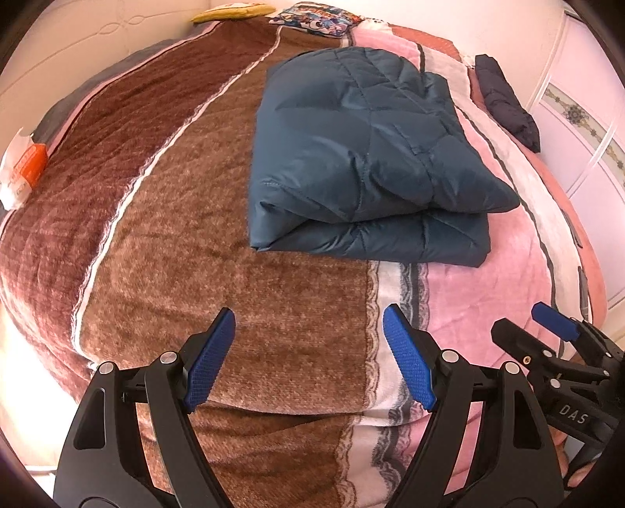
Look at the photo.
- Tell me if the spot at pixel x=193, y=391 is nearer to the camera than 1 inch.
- No
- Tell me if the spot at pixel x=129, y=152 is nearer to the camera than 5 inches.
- No
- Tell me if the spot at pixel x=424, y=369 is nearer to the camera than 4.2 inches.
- Yes
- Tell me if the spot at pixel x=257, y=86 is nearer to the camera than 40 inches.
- Yes
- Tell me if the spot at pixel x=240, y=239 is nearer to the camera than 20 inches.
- Yes
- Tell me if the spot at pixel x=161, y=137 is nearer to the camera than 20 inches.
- Yes
